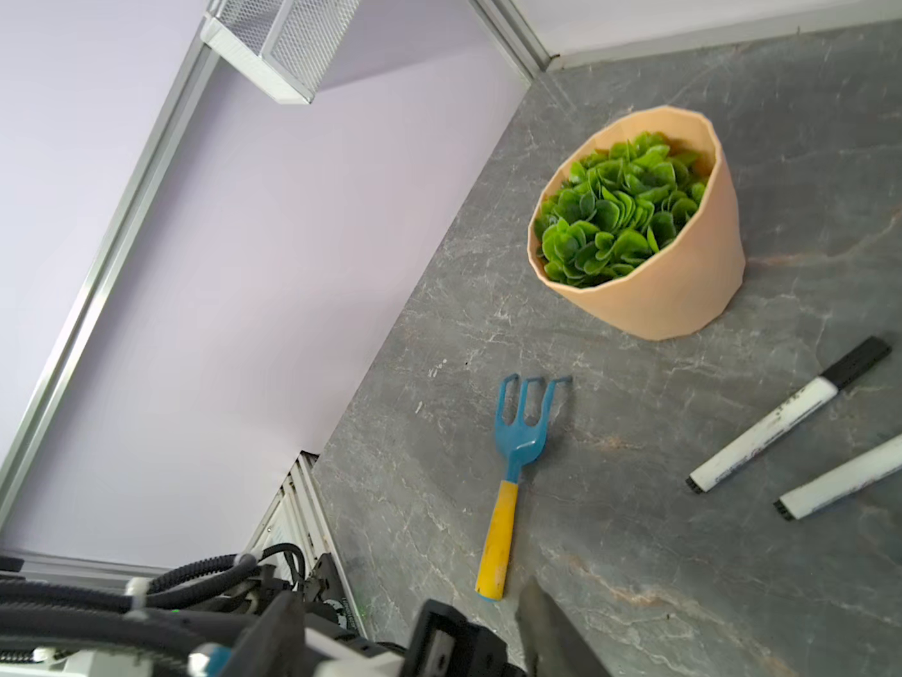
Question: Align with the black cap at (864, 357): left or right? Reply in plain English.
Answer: My answer: right.

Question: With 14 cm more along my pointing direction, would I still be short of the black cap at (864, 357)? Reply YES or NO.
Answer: YES.

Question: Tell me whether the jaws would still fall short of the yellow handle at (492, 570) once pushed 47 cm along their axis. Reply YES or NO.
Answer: NO.

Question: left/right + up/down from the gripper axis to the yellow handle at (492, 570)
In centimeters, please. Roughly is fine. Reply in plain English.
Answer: Move 8 cm right and 25 cm down.

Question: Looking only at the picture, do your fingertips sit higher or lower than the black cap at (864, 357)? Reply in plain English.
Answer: The fingertips are lower in the picture.

